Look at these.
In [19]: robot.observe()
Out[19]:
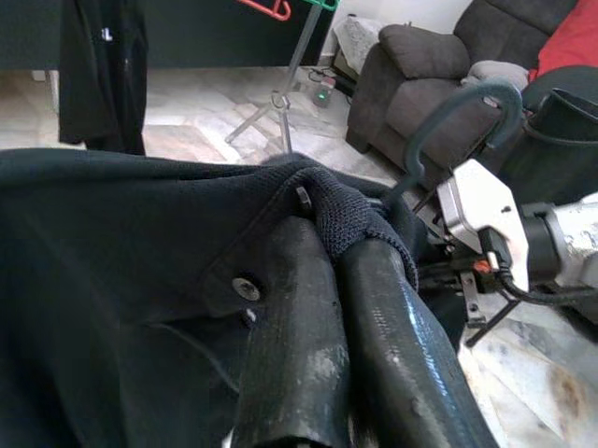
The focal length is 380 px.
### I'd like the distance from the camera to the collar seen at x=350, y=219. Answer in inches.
approx. 3 inches

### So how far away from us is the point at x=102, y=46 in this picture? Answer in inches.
approx. 23 inches

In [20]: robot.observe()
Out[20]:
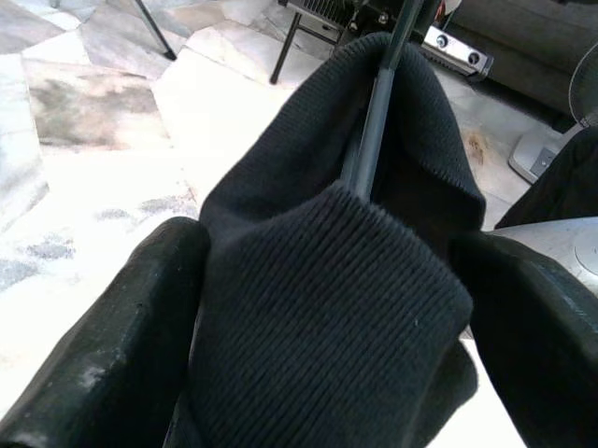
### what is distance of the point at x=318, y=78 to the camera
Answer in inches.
approx. 4 inches

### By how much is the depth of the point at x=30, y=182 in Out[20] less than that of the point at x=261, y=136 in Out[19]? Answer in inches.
21 inches

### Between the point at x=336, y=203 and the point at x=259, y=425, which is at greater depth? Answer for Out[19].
the point at x=336, y=203

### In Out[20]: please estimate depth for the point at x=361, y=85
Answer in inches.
approx. 4 inches

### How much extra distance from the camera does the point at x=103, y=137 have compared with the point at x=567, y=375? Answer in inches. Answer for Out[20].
approx. 36 inches

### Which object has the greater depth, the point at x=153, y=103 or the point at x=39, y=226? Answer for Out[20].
the point at x=153, y=103

